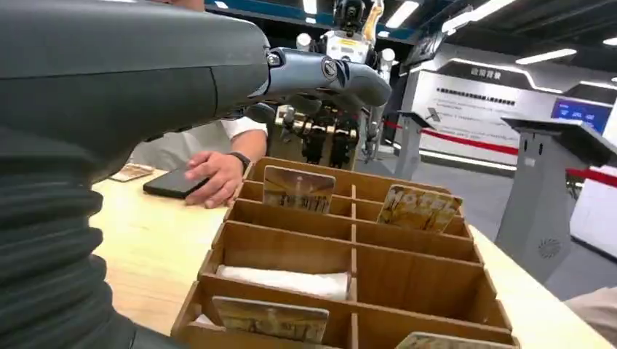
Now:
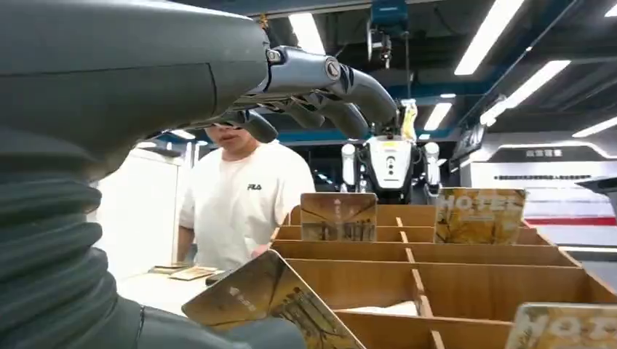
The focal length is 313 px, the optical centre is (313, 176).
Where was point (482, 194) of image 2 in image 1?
[427, 196]
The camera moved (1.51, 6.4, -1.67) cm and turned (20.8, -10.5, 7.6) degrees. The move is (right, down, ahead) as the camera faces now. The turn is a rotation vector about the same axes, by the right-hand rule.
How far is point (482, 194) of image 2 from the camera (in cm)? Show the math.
Match in image 1: (427, 196)
Lens distortion: small
Without the rotation = (427, 196) rotated by (-20.8, 10.5, -7.6) degrees = (523, 303)
Shift in y = 303 − 194 = 109 px
Pixels from centre = 303 − 176 = 127 px
Depth = (focal length × move down − pixels from centre × move ahead) / shift = (313 × 6.4 − 127 × (-1.67)) / 109 = (2003.2 − (-212.09)) / 109 = 2215.29 / 109 = 20.3 cm
